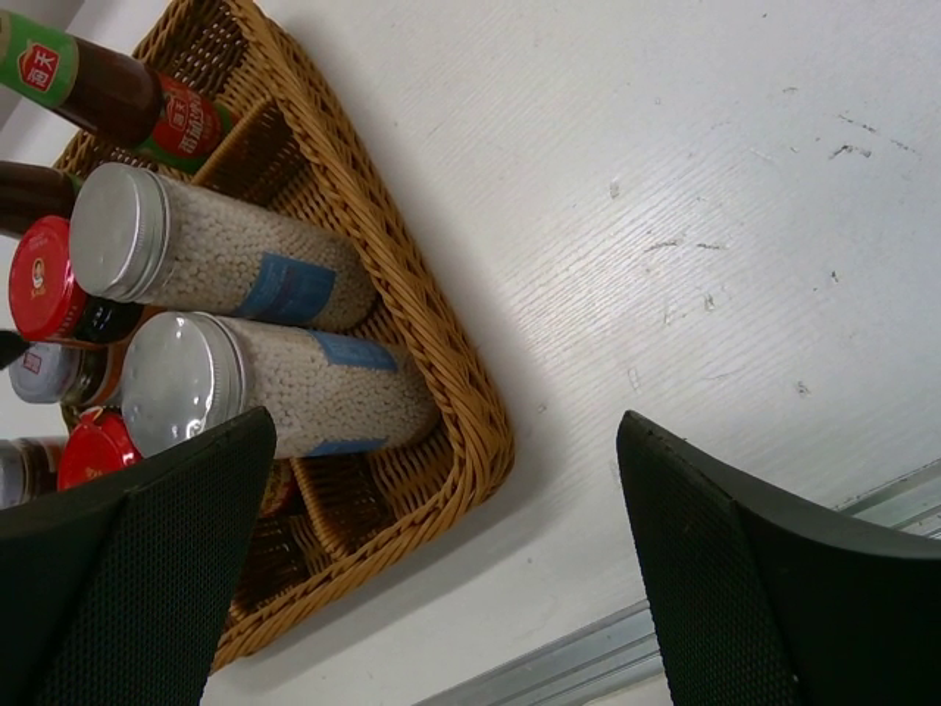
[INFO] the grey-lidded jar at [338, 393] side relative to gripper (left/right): left
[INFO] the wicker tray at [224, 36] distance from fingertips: 40.2cm
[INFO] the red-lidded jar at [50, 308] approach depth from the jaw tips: 11.9cm
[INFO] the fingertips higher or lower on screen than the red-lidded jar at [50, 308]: lower
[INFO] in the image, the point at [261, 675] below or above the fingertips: below
